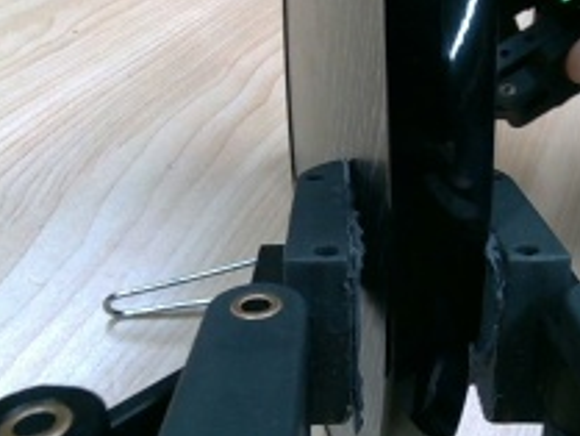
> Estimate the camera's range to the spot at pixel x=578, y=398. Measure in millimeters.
70mm
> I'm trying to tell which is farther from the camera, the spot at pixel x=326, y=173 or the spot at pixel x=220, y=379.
The spot at pixel x=326, y=173
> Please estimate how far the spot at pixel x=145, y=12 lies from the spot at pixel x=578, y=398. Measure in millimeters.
350mm
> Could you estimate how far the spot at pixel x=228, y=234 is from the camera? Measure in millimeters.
259mm
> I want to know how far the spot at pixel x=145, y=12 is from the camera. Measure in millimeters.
367mm
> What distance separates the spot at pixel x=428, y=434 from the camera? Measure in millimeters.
89mm
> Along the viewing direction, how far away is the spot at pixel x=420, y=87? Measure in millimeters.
77mm
